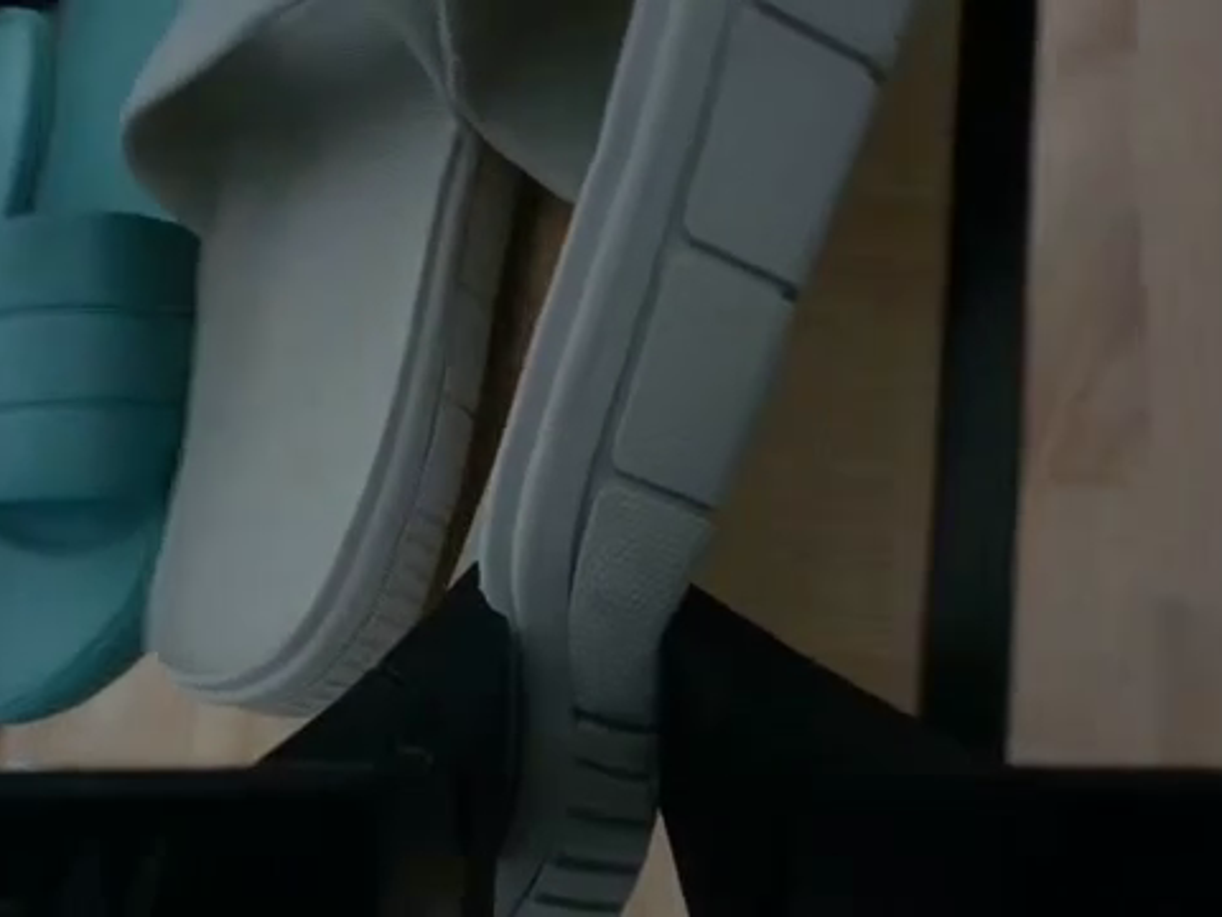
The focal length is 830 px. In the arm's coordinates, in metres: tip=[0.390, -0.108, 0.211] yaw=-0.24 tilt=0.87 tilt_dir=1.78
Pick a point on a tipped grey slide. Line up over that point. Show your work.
Tipped grey slide: at (602, 599)
Where the gripper would land: (810, 743)
Gap right in the image ≈ 0.013 m (as if seen from straight overhead; perspective puts the point's pixel left of the landing spot)
Gap up in the image ≈ -0.005 m (as if seen from straight overhead; perspective puts the point's pixel above the landing spot)
Image right, in the arm's axes = (cos(yaw), sin(yaw)) = (cos(-0.24), sin(-0.24)) = (0.971, -0.238)
Image up, in the arm's axes = (-sin(yaw), cos(yaw)) = (0.238, 0.971)
Move = gap right × image right + gap up × image up = 0.013 × (0.971, -0.238) + (-0.005) × (0.238, 0.971) = (0.011, -0.008) m
Target = tip + move = (0.390, -0.108) + (0.011, -0.008) = (0.401, -0.116) m
Length of the move = √(0.011² + (-0.008)²) = 0.014 m
Already lined up (within 0.02 m)? 0.014 < 0.02, so yes
